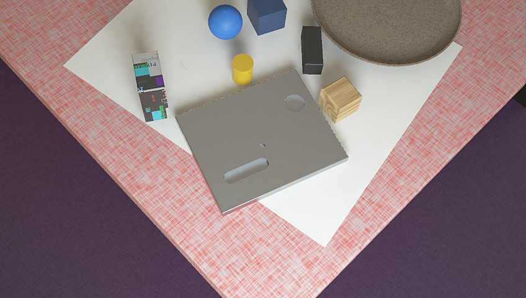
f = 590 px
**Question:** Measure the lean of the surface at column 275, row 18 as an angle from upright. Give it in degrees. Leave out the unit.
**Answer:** 0

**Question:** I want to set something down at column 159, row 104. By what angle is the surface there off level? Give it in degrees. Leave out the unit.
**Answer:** 90

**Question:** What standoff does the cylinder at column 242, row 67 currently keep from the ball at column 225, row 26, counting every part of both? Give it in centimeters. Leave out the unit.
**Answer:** 3.2

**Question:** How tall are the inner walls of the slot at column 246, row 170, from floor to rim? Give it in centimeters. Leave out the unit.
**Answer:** 0.6

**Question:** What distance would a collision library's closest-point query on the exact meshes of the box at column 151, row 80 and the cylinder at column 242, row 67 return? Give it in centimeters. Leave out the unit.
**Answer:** 7.7

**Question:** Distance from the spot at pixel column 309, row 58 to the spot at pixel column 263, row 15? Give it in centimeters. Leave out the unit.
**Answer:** 7.2

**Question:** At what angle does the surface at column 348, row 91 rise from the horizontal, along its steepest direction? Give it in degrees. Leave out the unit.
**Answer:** 0

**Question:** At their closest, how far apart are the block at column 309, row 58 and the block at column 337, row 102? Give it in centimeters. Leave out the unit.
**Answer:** 2.8

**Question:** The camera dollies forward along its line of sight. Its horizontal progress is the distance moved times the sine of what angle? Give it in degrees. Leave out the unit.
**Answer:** 26

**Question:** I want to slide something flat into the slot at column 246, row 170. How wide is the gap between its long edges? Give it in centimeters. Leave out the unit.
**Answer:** 1.3

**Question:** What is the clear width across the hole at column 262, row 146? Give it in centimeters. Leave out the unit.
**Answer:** 0.6

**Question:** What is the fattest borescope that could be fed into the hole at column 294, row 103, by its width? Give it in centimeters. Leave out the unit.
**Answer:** 2.2

